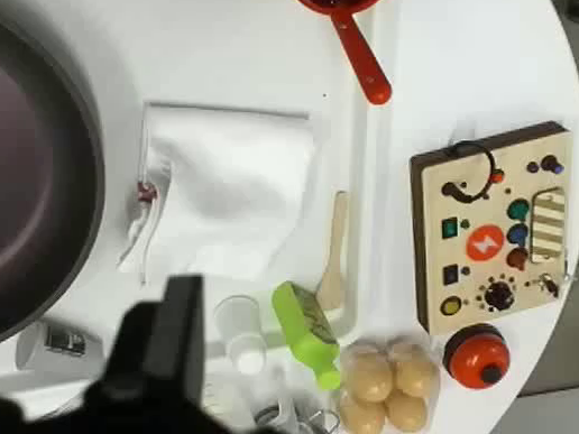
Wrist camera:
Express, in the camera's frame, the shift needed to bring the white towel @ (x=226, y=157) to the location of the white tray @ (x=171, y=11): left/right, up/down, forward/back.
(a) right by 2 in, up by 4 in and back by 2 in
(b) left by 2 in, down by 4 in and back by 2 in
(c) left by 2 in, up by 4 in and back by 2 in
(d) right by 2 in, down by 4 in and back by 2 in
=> (c) left by 2 in, up by 4 in and back by 2 in
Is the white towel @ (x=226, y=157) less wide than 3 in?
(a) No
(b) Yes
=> (a) No
